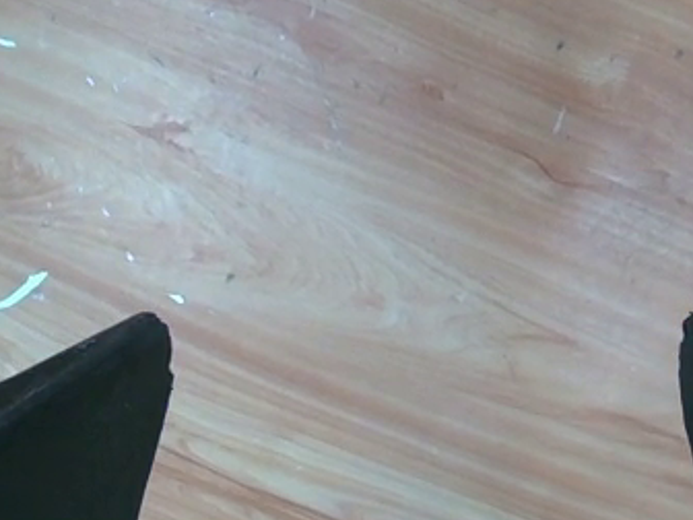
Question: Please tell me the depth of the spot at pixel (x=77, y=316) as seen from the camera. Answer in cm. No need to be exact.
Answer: 40

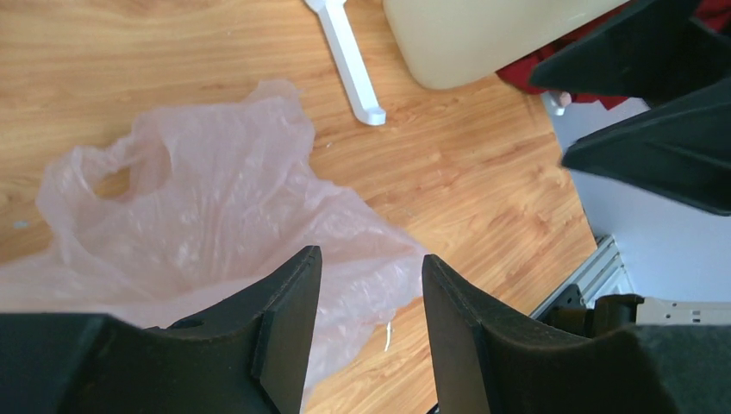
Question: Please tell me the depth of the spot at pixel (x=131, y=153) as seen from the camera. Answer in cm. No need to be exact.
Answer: 30

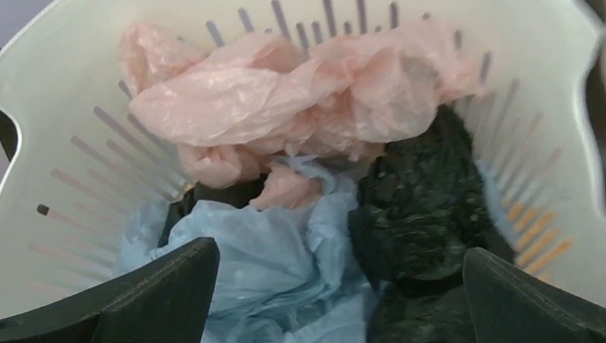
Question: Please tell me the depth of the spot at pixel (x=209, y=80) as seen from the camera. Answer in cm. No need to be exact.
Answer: 29

